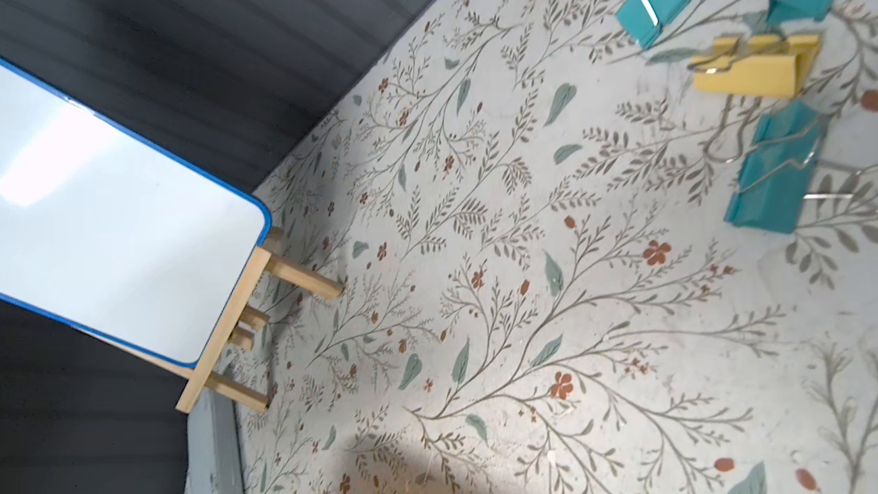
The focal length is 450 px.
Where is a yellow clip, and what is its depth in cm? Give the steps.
Position in the image: (764, 68)
Edges: (690, 66), (811, 66)
Span in the image = 811 - 690 = 121 px
Actual span ≈ 5.5 cm
Distance = focal length × actual span / span in the image = 450 × 5.5 / 121 = 20.5 cm
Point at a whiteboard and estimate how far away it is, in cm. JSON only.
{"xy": [35, 203], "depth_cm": 38.4}
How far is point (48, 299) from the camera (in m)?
0.426
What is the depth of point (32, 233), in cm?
39.6
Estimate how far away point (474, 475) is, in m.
0.305
